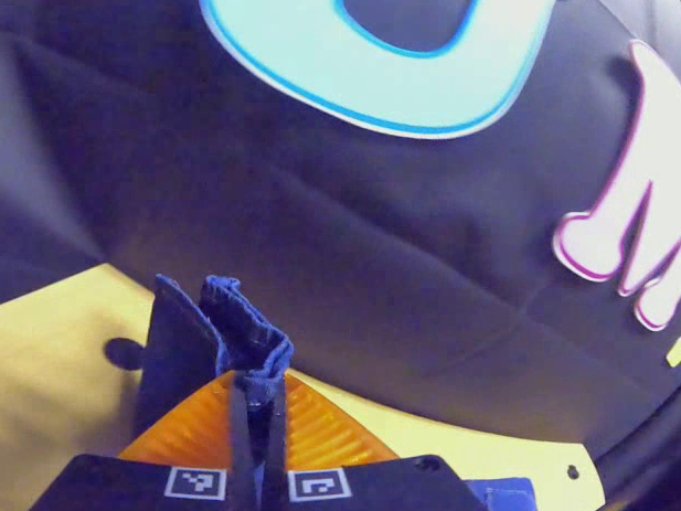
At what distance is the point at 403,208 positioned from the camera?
299 mm

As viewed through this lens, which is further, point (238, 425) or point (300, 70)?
point (300, 70)

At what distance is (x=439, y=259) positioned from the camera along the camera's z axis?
1.067ft

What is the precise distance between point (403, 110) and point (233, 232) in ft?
0.662

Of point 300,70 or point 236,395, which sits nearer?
point 236,395

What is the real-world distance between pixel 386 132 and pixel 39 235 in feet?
1.407

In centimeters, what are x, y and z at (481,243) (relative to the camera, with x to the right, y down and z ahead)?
(13.4, -0.9, 31.4)

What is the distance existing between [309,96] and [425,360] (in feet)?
1.127

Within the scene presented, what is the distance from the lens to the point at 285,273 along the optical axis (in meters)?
0.351

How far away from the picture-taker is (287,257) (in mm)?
340

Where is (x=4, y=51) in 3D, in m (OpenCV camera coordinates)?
(-0.365, -0.257, 0.191)

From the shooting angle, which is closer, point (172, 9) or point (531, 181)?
point (172, 9)

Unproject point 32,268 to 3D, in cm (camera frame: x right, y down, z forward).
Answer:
(-39.9, 3.5, 33.6)

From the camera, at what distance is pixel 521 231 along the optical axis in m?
0.309

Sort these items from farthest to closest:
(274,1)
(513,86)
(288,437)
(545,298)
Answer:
(545,298)
(513,86)
(274,1)
(288,437)

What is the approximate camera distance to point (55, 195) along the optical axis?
0.316m

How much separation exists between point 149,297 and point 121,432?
0.743 feet

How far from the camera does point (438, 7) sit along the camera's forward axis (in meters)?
0.219

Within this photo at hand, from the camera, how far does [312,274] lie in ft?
1.142

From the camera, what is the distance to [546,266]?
32.6 cm

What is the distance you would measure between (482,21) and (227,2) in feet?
0.714

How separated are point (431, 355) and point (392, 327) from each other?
0.240 ft

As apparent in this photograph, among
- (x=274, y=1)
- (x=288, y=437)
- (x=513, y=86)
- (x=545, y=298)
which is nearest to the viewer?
(x=288, y=437)
